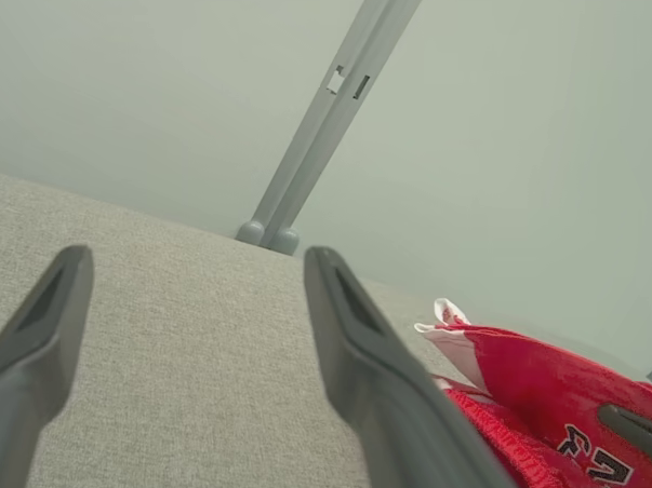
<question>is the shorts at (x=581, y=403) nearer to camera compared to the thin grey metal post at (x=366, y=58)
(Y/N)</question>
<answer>Y</answer>
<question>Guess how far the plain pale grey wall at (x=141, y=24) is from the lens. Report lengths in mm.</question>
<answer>579 millimetres</answer>
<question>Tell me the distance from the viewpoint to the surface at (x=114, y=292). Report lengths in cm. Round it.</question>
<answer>31 centimetres</answer>
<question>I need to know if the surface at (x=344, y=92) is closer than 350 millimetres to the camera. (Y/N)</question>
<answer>N</answer>
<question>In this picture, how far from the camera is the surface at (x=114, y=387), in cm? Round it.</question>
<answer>25 centimetres</answer>
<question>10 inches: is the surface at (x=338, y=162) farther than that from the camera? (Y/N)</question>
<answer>Y</answer>
